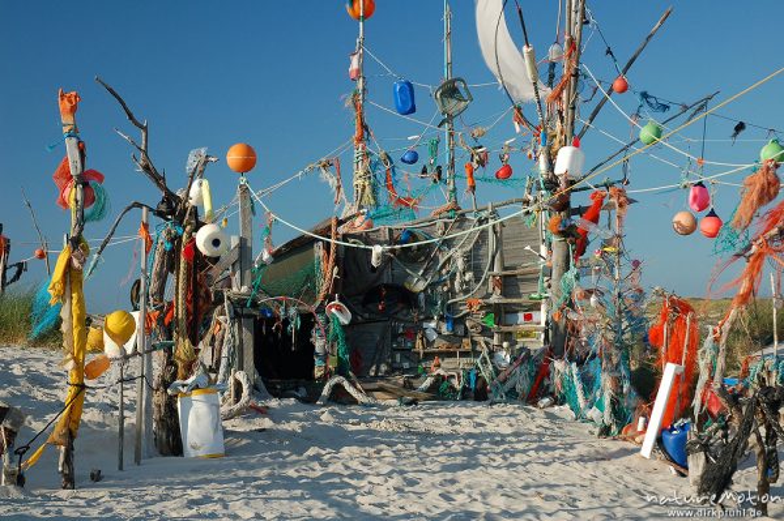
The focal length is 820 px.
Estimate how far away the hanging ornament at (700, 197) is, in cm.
1048.4
